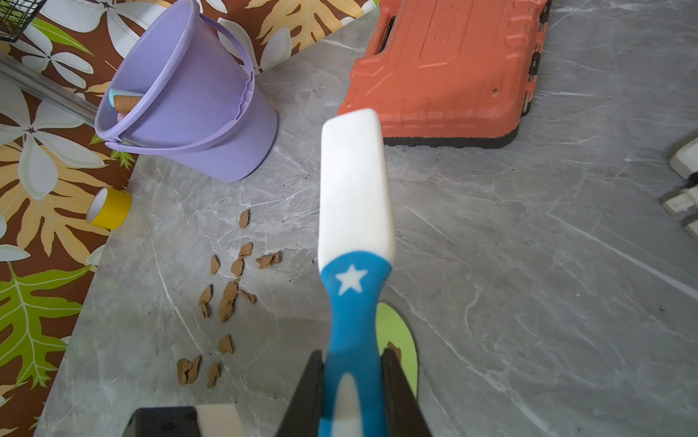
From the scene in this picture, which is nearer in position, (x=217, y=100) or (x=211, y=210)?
(x=217, y=100)

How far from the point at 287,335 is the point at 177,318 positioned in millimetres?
224

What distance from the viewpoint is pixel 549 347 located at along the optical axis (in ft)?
0.664

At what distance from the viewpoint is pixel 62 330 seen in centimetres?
60.5

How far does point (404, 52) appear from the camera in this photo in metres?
0.297

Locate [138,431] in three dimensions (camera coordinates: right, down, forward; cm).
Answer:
(-8.9, 8.4, 11.5)

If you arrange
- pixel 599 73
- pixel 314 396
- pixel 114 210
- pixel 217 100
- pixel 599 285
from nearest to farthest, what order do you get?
pixel 314 396 → pixel 599 285 → pixel 599 73 → pixel 217 100 → pixel 114 210

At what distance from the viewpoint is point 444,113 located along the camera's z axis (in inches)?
9.79

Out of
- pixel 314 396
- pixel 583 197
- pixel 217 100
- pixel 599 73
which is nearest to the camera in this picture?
pixel 314 396

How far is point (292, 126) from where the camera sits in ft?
1.467

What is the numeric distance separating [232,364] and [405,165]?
1.026ft

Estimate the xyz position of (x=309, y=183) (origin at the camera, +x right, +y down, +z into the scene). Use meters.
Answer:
(-0.056, -0.046, 0.382)

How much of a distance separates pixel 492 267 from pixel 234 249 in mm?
348

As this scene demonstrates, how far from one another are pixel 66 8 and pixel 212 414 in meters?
0.735

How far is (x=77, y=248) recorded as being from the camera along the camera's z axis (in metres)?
0.647

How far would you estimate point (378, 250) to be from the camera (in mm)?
108

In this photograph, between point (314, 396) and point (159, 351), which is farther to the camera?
point (159, 351)

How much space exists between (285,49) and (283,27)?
0.043m

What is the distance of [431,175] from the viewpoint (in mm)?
295

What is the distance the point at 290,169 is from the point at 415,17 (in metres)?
0.246

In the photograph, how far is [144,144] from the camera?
1.110 ft

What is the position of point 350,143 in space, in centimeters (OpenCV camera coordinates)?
(0.1, -3.7, 14.0)

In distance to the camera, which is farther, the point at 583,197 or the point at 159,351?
the point at 159,351
